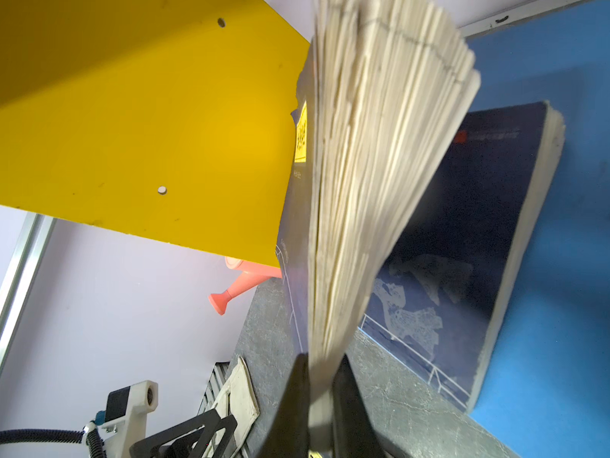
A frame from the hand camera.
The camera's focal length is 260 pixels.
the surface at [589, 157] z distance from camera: 105 mm.
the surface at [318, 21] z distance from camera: 64 mm.
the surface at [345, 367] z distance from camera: 82 mm.
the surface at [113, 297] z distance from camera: 527 mm.
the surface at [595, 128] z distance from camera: 105 mm.
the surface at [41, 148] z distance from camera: 164 mm.
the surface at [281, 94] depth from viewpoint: 233 mm.
